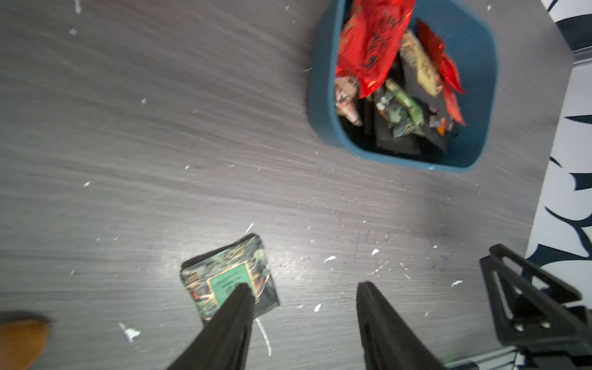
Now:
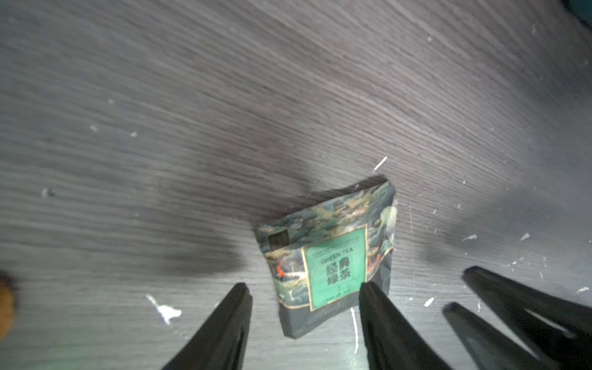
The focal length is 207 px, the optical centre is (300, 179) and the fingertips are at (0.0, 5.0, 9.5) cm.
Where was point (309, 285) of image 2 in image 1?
[217, 303]
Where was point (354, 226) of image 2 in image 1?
[237, 263]
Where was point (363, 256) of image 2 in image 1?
[249, 280]
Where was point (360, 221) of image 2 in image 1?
[241, 260]
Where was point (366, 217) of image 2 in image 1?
[244, 257]
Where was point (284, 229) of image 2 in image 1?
[195, 271]
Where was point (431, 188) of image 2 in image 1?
[287, 234]
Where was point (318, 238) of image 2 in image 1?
[216, 273]
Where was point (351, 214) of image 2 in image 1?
[234, 257]
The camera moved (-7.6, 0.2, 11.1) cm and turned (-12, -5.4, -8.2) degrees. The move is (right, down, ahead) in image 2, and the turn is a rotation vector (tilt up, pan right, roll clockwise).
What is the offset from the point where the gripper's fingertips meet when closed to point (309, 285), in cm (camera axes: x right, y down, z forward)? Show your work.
Same point in image 1: (217, 303)
Lens distortion: small
With the camera's turn undone = (217, 303) rotated by (12, 5.4, 8.2) degrees = (233, 237)
Disparity in x = 233 - 309 = -76 px
Pixels from centre = 233 - 300 = -67 px
Depth = (focal length * move right - pixels from centre * move ahead) / disparity = (207 * (-7.6) - (-67) * 11.1) / (-76) = (-1573.2 - (-743.7)) / (-76) = -829.5 / (-76) = 10.9 cm
Right of the camera ≈ 0.5 cm
Down from the camera ≈ 5.3 cm
From the fingertips = (right, down, depth) - fingertips = (0.5, 5.3, 10.9) - (0.0, 5.0, 9.5) = (0.5, 0.3, 1.4) cm
Between the fingers? maybe
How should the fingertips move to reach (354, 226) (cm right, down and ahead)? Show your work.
Same point in image 1: (237, 263)
Lens distortion: small
With the camera's turn undone = (237, 263) rotated by (12, 5.4, 8.2) degrees = (253, 207)
Disparity in x = 253 - 354 = -101 px
Pixels from centre = 253 - 300 = -47 px
Depth = (focal length * move right - pixels from centre * move ahead) / disparity = (207 * (-7.6) - (-47) * 11.1) / (-101) = (-1573.2 - (-521.7)) / (-101) = -1051.5 / (-101) = 10.4 cm
Right of the camera ≈ 2.7 cm
Down from the camera ≈ 2.2 cm
From the fingertips = (right, down, depth) - fingertips = (2.7, 2.2, 10.4) - (0.0, 5.0, 9.5) = (2.7, -2.8, 0.9) cm
Between the fingers? no
